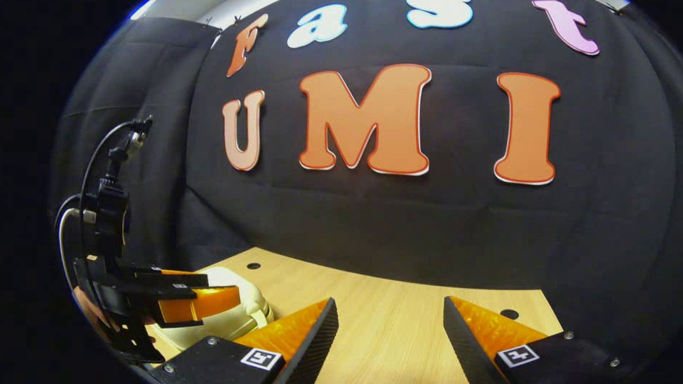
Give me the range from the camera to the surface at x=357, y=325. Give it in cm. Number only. 45.8
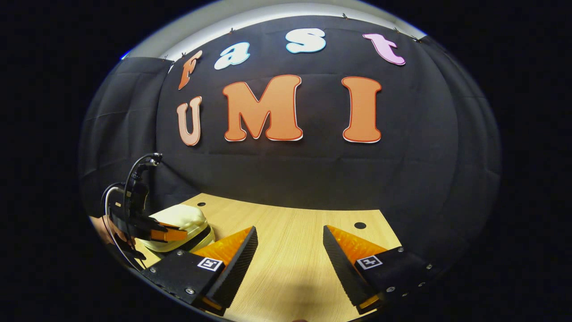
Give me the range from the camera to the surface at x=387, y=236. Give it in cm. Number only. 40.6
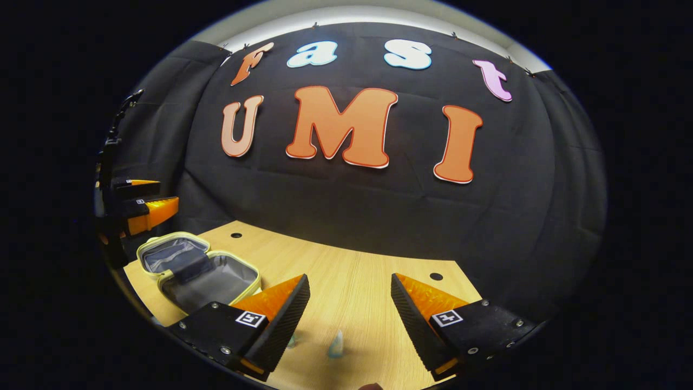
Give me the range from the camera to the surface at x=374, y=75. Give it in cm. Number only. 44.2
